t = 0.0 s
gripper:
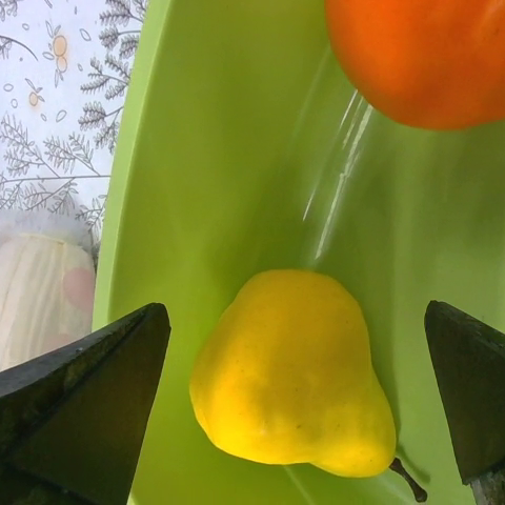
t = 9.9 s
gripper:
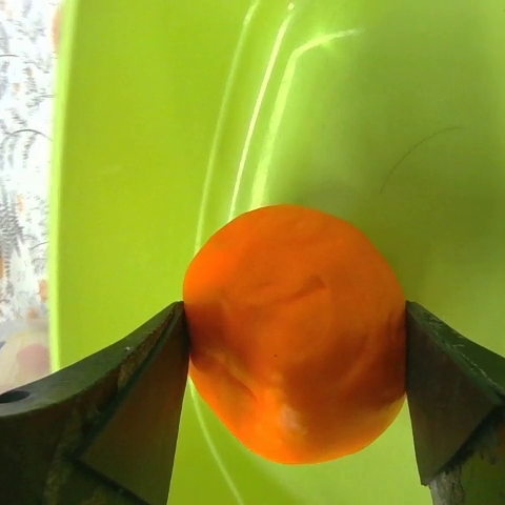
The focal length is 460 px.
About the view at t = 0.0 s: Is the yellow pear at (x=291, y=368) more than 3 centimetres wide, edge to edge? yes
